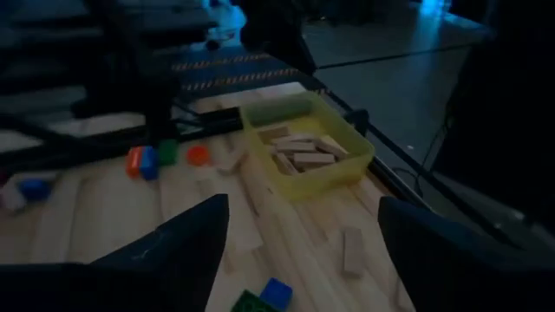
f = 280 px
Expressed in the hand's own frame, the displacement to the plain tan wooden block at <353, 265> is 90 mm right, 221 mm down and 215 mm forward.
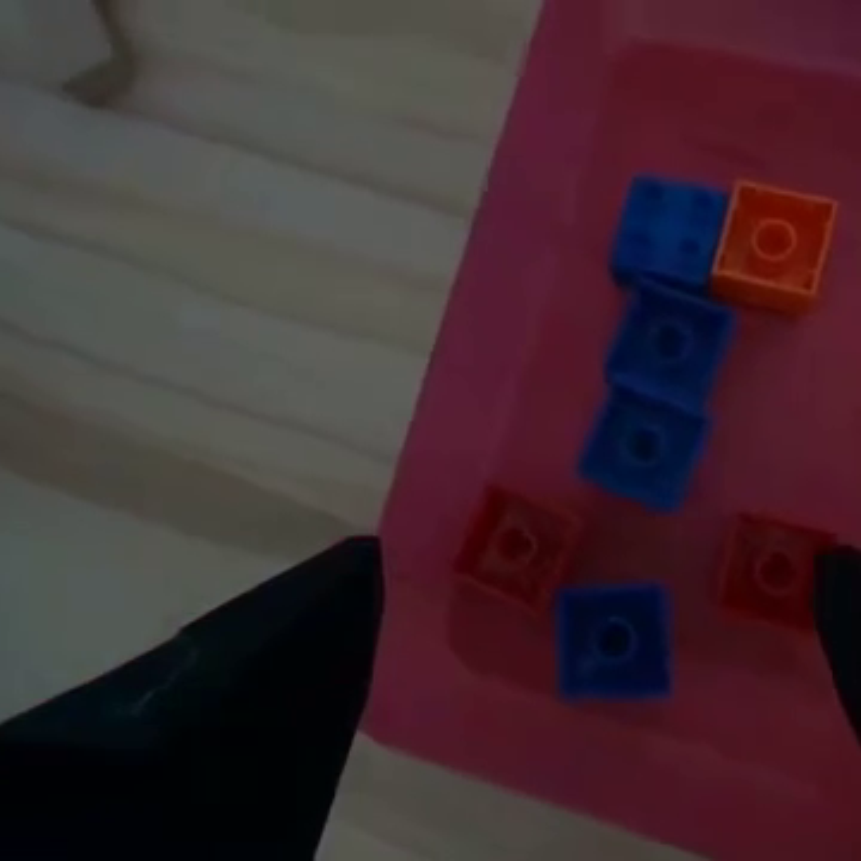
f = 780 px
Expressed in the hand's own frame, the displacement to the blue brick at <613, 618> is 13 mm right, 78 mm down and 103 mm forward.
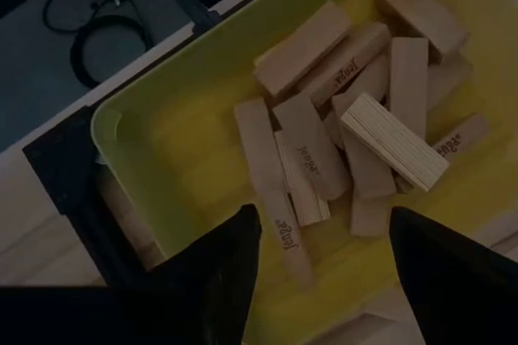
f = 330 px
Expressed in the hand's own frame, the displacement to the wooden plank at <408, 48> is 63 mm right, 56 mm up and 139 mm forward.
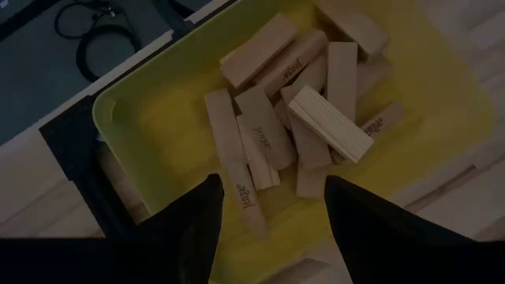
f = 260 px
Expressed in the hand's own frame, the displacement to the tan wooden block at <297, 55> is 27 mm right, 52 mm up and 142 mm forward.
